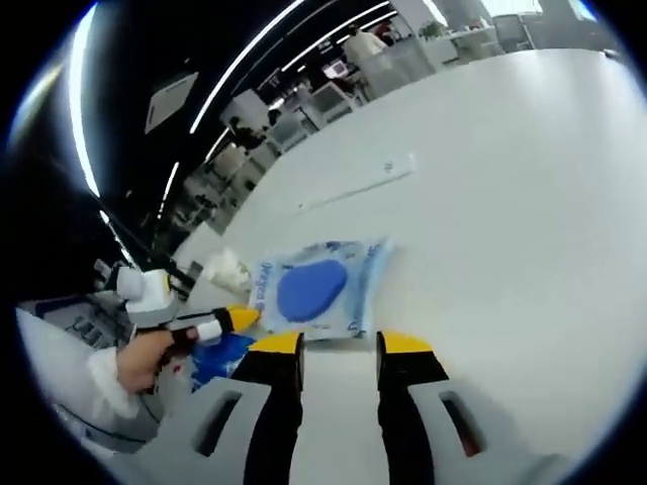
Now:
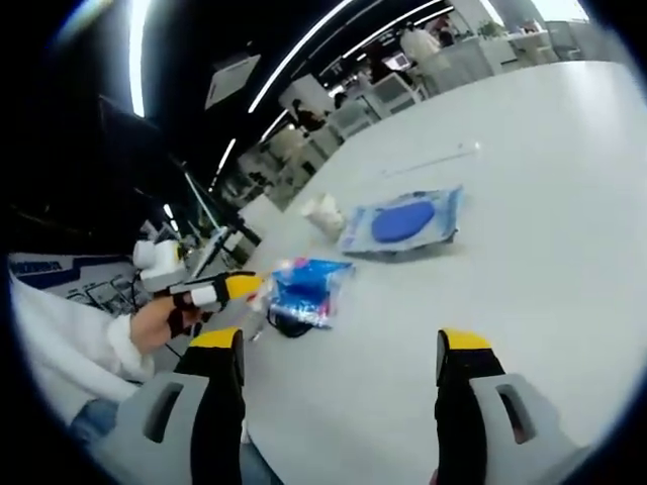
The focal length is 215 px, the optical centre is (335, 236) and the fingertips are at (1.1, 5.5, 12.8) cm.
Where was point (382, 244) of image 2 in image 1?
[288, 321]
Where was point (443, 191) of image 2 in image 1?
[361, 244]
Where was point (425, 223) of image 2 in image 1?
[334, 296]
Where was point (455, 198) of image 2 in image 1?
[373, 258]
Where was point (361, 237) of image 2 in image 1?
[269, 305]
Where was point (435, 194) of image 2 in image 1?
[351, 248]
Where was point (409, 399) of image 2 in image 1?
out of view
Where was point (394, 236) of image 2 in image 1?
[300, 314]
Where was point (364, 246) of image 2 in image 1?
[270, 319]
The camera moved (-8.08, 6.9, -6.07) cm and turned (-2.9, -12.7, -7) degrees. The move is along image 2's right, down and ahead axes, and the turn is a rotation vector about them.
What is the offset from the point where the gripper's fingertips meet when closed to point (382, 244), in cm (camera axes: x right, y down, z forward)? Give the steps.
Match in image 1: (288, 321)
Lens distortion: too large to triangulate
Depth: about 30.1 cm
Right of the camera: about 6.8 cm
Down from the camera: about 1.0 cm
Offset = (right, down, depth) - fingertips = (6.8, 1.0, 30.1) - (1.1, 5.5, 12.8) = (5.7, -4.5, 17.3) cm
Would the fingertips close on that exact spot? no
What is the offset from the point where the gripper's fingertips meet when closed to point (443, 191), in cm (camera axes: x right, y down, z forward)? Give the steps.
Match in image 1: (361, 244)
Lens distortion: too large to triangulate
Depth: about 28.1 cm
Right of the camera: about 15.8 cm
Down from the camera: about -6.7 cm
Offset = (right, down, depth) - fingertips = (15.8, -6.7, 28.1) - (1.1, 5.5, 12.8) = (14.7, -12.2, 15.3) cm
Would the fingertips close on that exact spot? no
